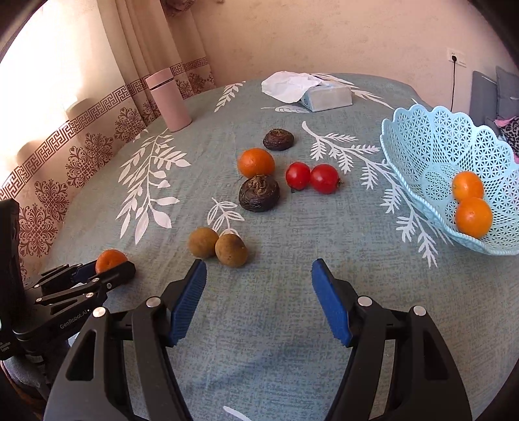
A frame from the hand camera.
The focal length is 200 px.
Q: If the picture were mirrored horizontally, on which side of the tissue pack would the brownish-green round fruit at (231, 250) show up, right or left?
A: right
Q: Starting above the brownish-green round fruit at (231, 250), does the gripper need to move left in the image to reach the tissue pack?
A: no
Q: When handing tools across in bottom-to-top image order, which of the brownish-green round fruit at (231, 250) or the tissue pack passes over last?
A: the tissue pack
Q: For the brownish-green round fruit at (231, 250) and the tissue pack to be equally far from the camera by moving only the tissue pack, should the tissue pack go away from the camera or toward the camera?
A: toward the camera
